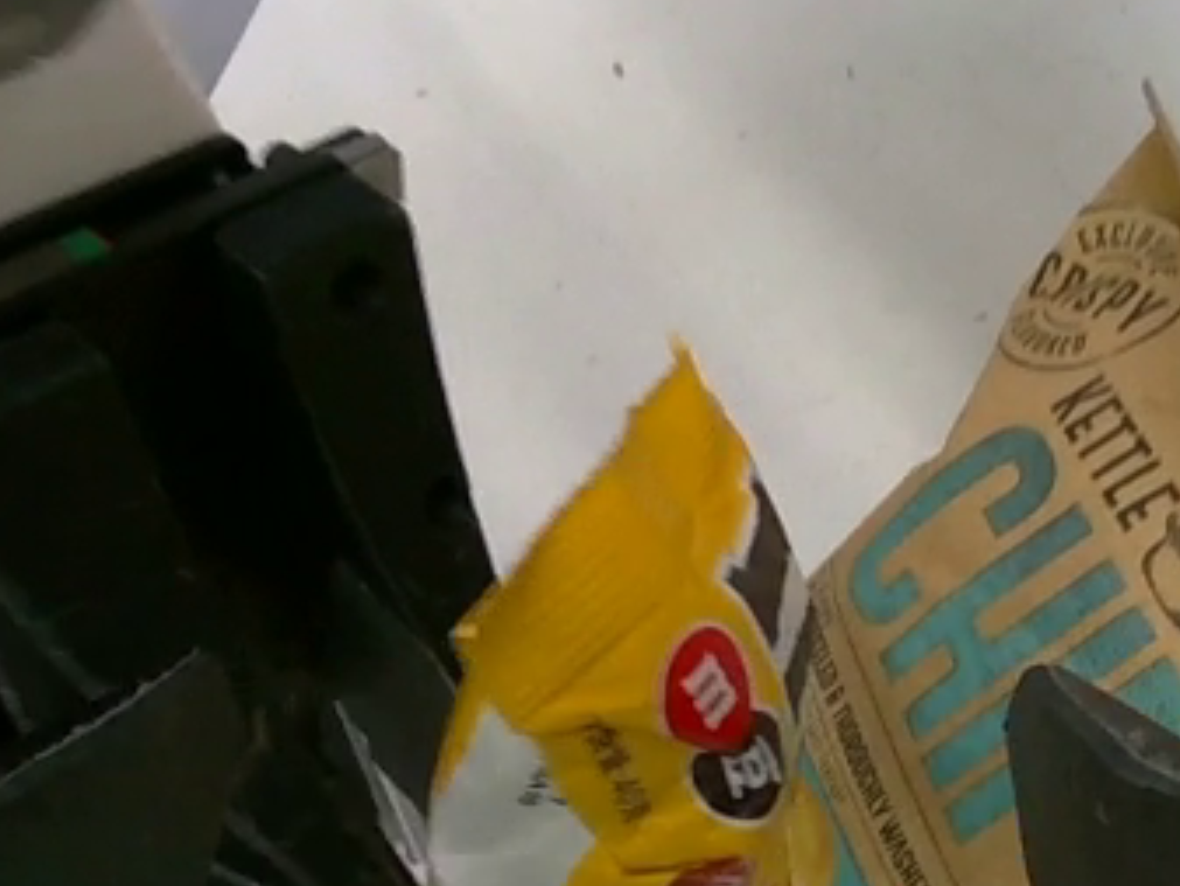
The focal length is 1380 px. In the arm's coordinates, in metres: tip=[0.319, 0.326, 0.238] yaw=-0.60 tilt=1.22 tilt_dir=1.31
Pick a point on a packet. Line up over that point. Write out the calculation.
Packet: at (611, 800)
Going straight down, the gripper lands at: (622, 691)
Error right in the image: about 0.002 m
Error up in the image: about -0.012 m
Image right, in the arm's axes = (cos(yaw), sin(yaw)) = (cos(-0.60), sin(-0.60)) = (0.825, -0.565)
Image up, in the arm's axes = (-sin(yaw), cos(yaw)) = (0.565, 0.825)
Move = error right * image right + error up * image up = 0.002 * (0.825, -0.565) + (-0.012) * (0.565, 0.825) = (-0.005, -0.011) m
Goal = tip + move = (0.319, 0.326) + (-0.005, -0.011) = (0.314, 0.315) m
Distance to move = sqrt((-0.005)^2 + (-0.011)^2) = 0.012 m
Lined up to begin with (within 0.02 m)? 0.012 < 0.02, so yes
